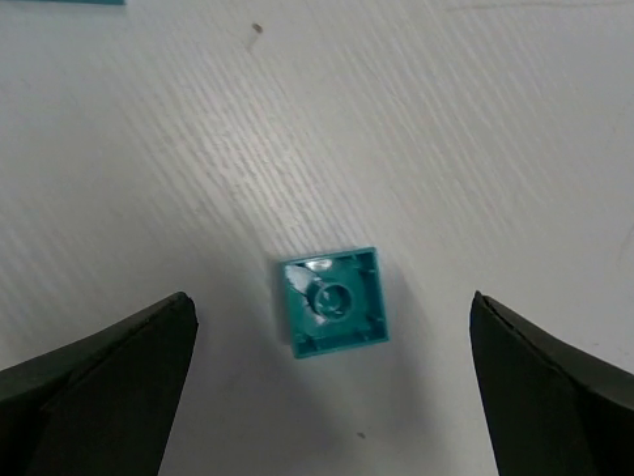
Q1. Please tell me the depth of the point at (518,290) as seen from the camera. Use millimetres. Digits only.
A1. 198

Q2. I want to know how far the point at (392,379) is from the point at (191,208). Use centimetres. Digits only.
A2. 9.7

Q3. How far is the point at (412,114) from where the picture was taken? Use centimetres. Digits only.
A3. 19.3

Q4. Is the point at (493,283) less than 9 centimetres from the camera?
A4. nope

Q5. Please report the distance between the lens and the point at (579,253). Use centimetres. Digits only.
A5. 20.2

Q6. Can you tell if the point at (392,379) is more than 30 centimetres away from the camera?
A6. nope

